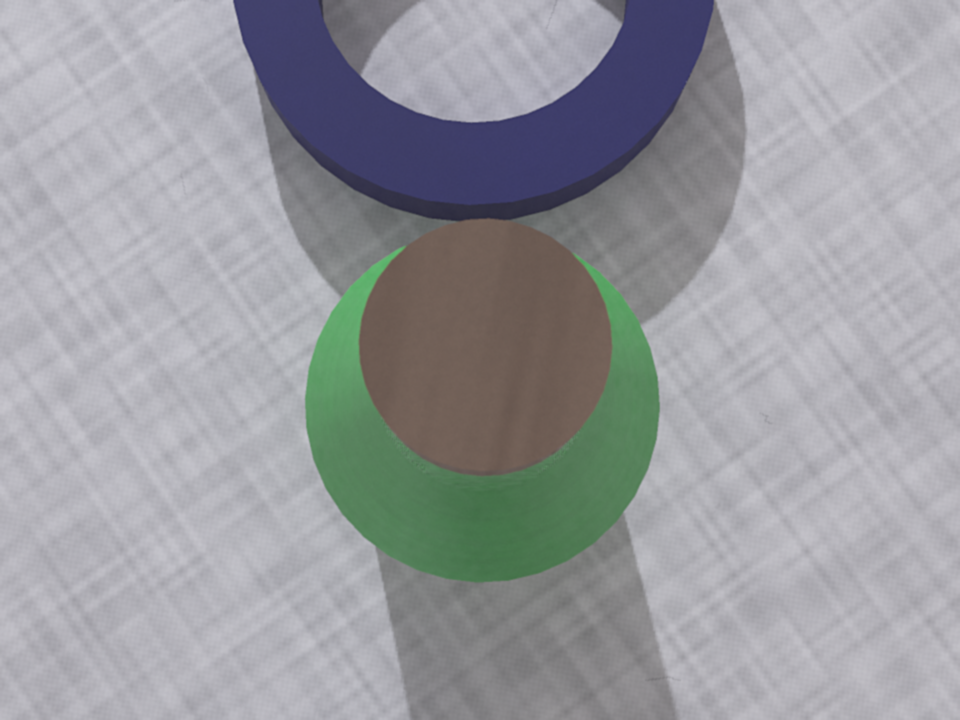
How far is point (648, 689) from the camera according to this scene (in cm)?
44.0

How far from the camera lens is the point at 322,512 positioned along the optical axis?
0.444 meters

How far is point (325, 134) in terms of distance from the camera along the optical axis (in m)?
0.429

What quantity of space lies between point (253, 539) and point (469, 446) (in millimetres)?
237

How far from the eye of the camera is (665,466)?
0.445 meters

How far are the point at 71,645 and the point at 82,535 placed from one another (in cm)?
2.6

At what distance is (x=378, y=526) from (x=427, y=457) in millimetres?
82

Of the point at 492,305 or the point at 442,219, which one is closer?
the point at 492,305

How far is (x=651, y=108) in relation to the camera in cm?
43.0

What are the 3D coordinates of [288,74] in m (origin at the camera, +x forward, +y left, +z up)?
(0.430, 0.045, 0.067)

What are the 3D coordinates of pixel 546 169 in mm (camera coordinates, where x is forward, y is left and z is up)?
(428, -16, 45)

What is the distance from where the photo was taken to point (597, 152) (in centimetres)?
42.9

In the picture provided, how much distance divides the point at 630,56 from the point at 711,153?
1.47 inches

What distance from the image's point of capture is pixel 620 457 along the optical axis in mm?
291

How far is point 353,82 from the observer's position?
430mm

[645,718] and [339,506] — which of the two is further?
[645,718]
